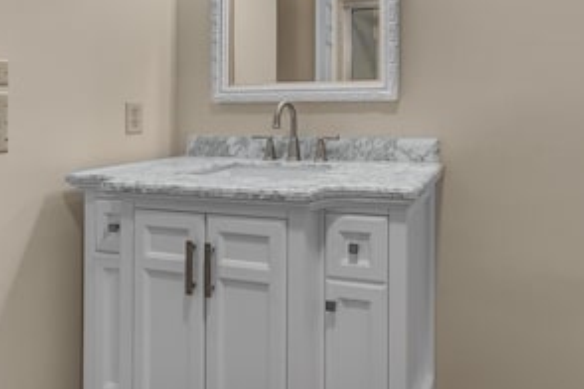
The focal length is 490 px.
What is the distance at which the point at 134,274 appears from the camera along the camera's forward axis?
4.82 feet

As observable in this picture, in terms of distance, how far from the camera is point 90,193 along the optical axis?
1586 millimetres

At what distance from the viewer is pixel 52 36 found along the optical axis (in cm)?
160

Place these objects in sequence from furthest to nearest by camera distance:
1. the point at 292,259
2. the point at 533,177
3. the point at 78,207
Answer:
the point at 78,207
the point at 533,177
the point at 292,259

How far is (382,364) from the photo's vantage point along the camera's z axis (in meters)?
1.25

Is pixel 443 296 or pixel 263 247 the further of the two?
pixel 443 296

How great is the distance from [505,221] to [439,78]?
520 millimetres

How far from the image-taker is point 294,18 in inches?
70.2

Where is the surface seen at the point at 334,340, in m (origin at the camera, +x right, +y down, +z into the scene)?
(0.13, 0.35, 1.30)

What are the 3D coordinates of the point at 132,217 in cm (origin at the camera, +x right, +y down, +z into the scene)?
(-40, 4, 145)

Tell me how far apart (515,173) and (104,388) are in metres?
1.39

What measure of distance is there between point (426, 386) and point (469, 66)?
104 centimetres

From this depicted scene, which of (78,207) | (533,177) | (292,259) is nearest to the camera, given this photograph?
(292,259)

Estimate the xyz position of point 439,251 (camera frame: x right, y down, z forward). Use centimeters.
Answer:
(52, 19, 165)

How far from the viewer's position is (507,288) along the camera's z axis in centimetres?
156

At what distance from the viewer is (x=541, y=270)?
1497 mm

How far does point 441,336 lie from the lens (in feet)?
5.56

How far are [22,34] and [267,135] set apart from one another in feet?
2.62

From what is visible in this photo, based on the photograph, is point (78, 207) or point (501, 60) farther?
point (78, 207)

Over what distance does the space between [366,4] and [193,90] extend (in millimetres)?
792

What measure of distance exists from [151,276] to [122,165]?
0.50 metres

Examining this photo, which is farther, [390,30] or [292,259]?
[390,30]

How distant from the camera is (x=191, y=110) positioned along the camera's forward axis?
2.05 m
